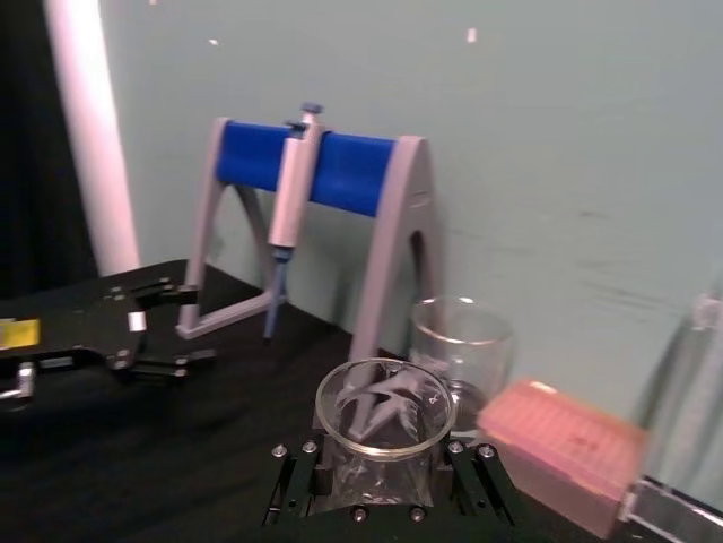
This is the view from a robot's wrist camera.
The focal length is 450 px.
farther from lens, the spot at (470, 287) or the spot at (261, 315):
spot at (261, 315)
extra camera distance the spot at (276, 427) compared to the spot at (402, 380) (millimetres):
264
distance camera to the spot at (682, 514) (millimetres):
349
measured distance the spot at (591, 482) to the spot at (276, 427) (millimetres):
271
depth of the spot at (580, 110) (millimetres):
353
